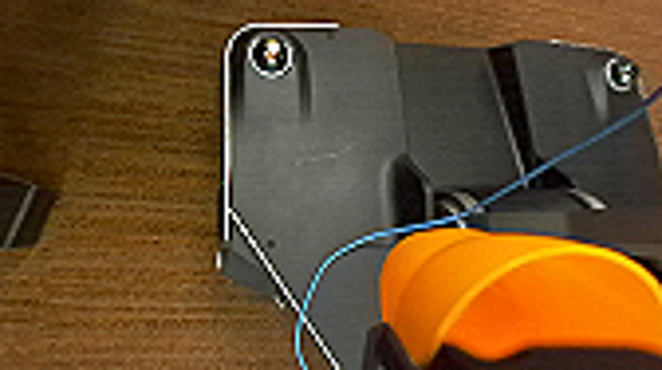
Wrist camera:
the depth at the point at 640,147 (centimeters)? Answer in JSON.
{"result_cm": 55.5}

I need the actual distance from the point at 419,265 to the point at 285,194, not the on-screen one. Use centimeters. Answer in JSON.
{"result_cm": 28.0}

How far away from the viewer does the point at 41,198 sit (centimeters)? Answer in JSON.
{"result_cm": 63.3}

I need to know if the point at 533,340 is closer than 8.7 centimeters to the camera. Answer in JSON.
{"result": false}

I want to know how far the point at 238,100 is from the camera. Use centimeters. Answer in JSON.
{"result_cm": 43.9}

How far is the point at 360,340 from me, looking through this camera (centimeters)? Answer in JSON.
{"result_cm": 38.8}

Is the point at 285,194 nearer than 60 centimeters to the camera or not? Answer in JSON.
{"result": true}

